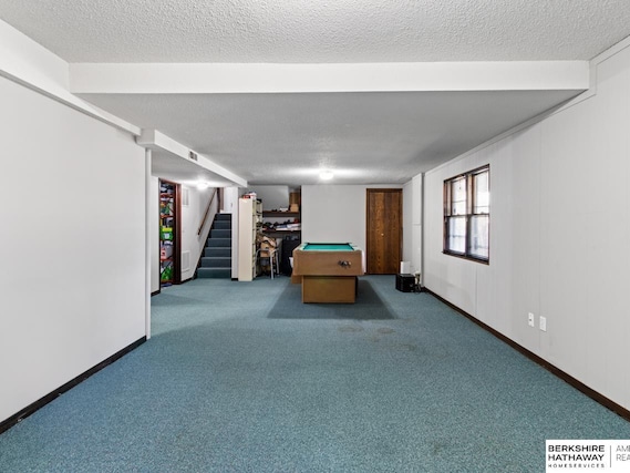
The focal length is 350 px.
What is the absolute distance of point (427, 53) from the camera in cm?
237

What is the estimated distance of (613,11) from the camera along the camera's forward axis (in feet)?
6.19

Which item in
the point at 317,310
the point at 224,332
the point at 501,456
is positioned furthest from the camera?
the point at 317,310

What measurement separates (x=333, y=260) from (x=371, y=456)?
345 centimetres

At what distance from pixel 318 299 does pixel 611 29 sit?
14.6 ft

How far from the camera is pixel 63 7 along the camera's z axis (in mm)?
1885

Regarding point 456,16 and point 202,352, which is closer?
point 456,16

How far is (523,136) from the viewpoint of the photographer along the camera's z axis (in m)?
3.33

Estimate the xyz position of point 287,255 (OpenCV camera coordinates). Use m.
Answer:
(-0.70, 0.47, 8.77)

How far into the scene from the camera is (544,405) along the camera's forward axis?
7.71 ft

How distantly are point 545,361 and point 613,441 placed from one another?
1.05 meters

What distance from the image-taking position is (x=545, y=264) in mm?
3005

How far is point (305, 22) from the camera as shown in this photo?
2.00 m

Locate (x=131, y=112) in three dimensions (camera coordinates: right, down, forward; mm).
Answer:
(-1575, -1063, 3004)

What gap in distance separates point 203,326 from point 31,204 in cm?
242

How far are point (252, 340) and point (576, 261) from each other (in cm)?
302

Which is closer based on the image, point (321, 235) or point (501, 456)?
point (501, 456)

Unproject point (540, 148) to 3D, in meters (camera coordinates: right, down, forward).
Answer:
(2.00, -0.77, 3.06)

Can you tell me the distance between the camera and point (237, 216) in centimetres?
790

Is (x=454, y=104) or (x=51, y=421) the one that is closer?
(x=51, y=421)

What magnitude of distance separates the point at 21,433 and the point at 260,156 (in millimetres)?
3852

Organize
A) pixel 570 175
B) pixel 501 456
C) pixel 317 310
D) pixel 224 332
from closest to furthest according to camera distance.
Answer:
1. pixel 501 456
2. pixel 570 175
3. pixel 224 332
4. pixel 317 310

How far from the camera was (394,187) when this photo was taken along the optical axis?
8.62 meters
